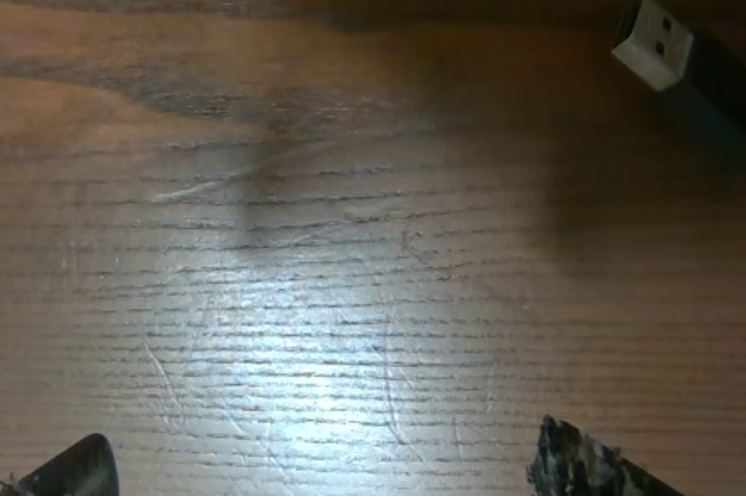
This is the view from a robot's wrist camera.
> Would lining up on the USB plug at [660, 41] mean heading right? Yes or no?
yes
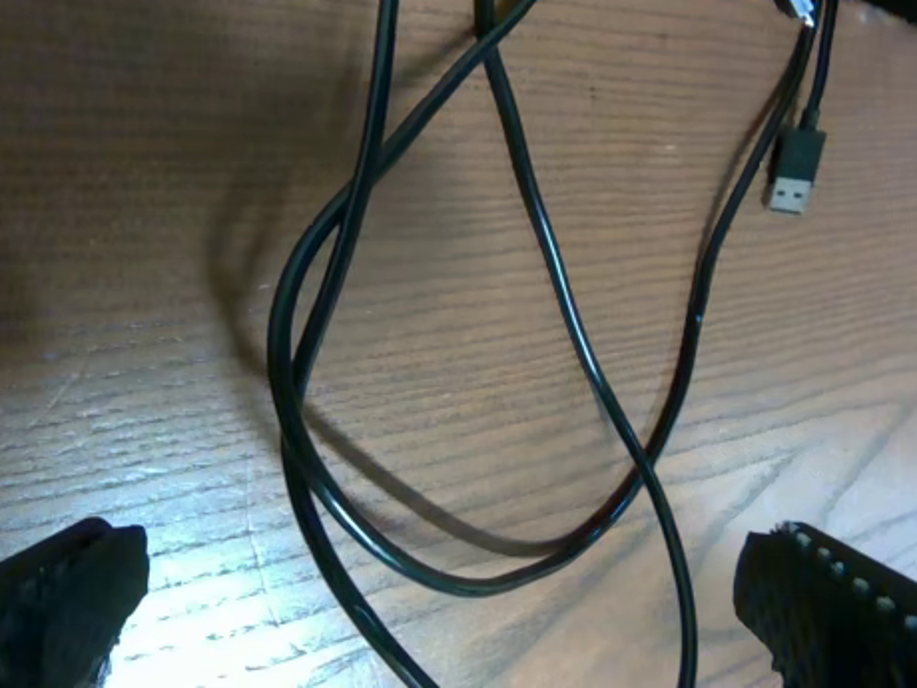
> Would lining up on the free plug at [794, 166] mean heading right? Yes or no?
yes
